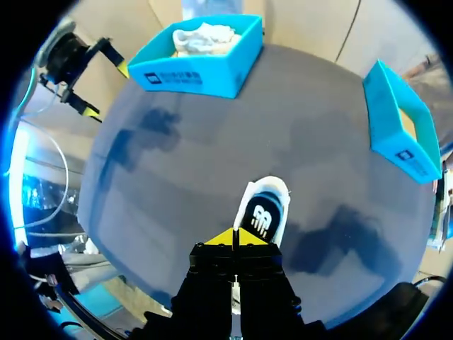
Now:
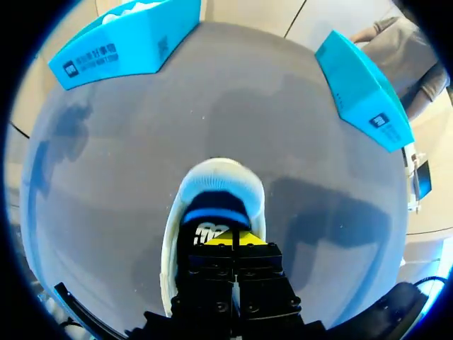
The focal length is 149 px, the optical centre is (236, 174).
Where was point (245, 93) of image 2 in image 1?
[298, 125]
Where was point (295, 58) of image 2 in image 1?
[343, 88]
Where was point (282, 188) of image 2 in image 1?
[309, 197]
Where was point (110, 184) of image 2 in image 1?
[199, 175]
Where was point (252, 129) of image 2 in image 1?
[298, 155]
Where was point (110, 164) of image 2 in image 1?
[200, 162]
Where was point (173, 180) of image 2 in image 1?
[243, 180]
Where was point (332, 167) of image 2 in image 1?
[351, 189]
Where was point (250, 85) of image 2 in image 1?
[302, 119]
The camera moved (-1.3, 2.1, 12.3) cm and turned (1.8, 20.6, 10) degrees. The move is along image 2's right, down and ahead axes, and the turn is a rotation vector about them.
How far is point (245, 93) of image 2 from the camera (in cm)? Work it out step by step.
Match in image 1: (298, 125)
Lens distortion: too large to triangulate
Estimated depth ≈ 22.7 cm
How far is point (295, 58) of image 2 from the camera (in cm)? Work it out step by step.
Match in image 1: (343, 88)
Lens distortion: too large to triangulate
Estimated depth ≈ 30.1 cm
